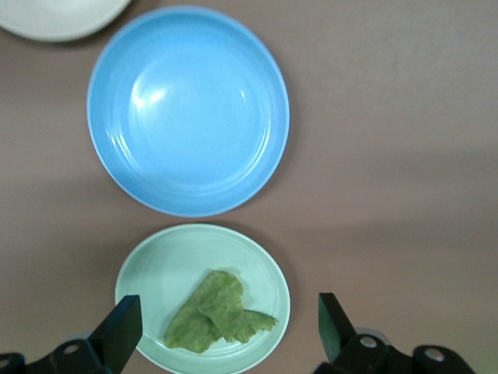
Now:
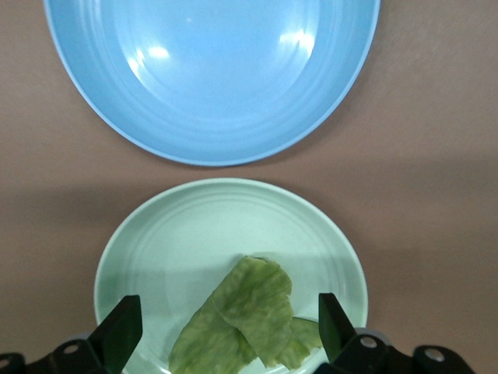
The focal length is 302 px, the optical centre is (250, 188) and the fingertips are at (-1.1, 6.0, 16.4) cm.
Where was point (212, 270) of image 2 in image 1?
[191, 279]
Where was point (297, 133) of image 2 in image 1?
[243, 197]
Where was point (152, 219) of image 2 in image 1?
[151, 248]
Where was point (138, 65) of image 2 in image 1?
[143, 150]
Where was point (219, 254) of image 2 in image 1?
[196, 268]
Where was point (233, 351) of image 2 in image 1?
[205, 332]
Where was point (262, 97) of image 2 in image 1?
[223, 171]
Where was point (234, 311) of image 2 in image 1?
[205, 305]
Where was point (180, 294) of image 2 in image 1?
[170, 295]
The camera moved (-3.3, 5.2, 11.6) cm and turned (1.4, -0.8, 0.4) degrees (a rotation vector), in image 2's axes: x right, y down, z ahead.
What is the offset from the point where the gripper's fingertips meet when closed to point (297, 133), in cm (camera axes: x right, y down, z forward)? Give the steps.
In image 1: (243, 197)
Lens distortion: small
Without the rotation = (243, 197) rotated by (-1.4, 0.8, -0.4) degrees = (247, 204)
Shift in y = 204 − 133 = 71 px
Pixels from centre = 204 − 188 = 16 px
Depth = (focal length × move down − pixels from centre × move ahead) / shift = (302 × 5.2 − 16 × 11.6) / 71 = (1570.4 − 185.6) / 71 = 1384.8 / 71 = 19.5 cm
Right of the camera = (x − centre x) × depth / focal length = (297 − 250) × 19.5 / 302 = 3.0 cm
Down from the camera = (y − centre y) × depth / focal length = (133 − 188) × 19.5 / 302 = -3.6 cm
From the fingertips = (right, down, depth) − fingertips = (3.0, -3.6, 19.5) − (-1.1, 6.0, 16.4) = (4.1, -9.6, 3.1) cm
Would closing now pinch that exact spot? no
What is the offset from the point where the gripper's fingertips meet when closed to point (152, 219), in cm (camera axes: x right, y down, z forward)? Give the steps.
In image 1: (151, 248)
Lens distortion: small
Without the rotation = (151, 248) rotated by (-1.4, 0.8, -0.4) degrees = (156, 256)
Shift in y = 256 − 219 = 37 px
Pixels from centre = 256 − 188 = 68 px
Depth = (focal length × move down − pixels from centre × move ahead) / shift = (302 × 5.2 − 68 × 11.6) / 37 = (1570.4 − 788.8) / 37 = 781.6 / 37 = 21.1 cm
Right of the camera = (x − centre x) × depth / focal length = (152 − 250) × 21.1 / 302 = -6.8 cm
Down from the camera = (y − centre y) × depth / focal length = (219 − 188) × 21.1 / 302 = 2.2 cm
From the fingertips = (right, down, depth) − fingertips = (-6.8, 2.2, 21.1) − (-1.1, 6.0, 16.4) = (-5.7, -3.8, 4.7) cm
Would closing now pinch that exact spot? no
